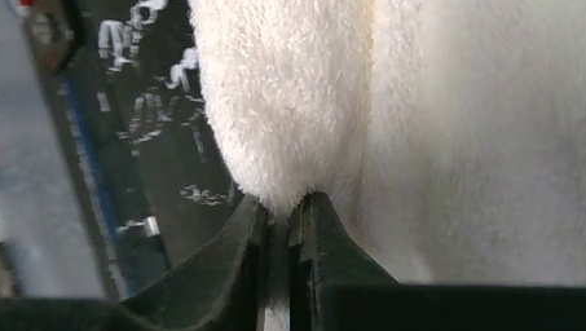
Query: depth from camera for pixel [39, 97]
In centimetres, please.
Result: Around 42.9 centimetres
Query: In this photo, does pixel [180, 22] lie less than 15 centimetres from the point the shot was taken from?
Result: No
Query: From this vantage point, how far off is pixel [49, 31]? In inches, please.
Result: Around 13.9 inches
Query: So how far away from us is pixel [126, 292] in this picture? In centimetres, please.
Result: Around 37.1 centimetres
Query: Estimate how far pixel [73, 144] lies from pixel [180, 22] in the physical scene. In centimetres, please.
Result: Around 18.6 centimetres
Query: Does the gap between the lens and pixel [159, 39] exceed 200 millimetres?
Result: Yes
